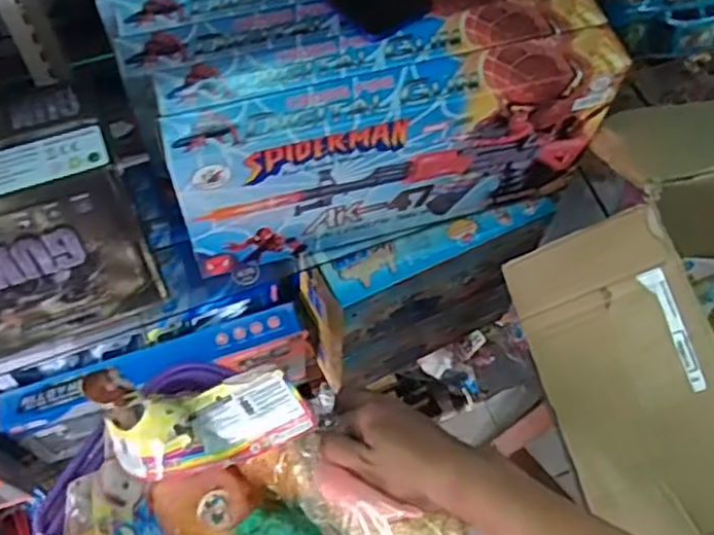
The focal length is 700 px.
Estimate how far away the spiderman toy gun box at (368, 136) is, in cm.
67.0
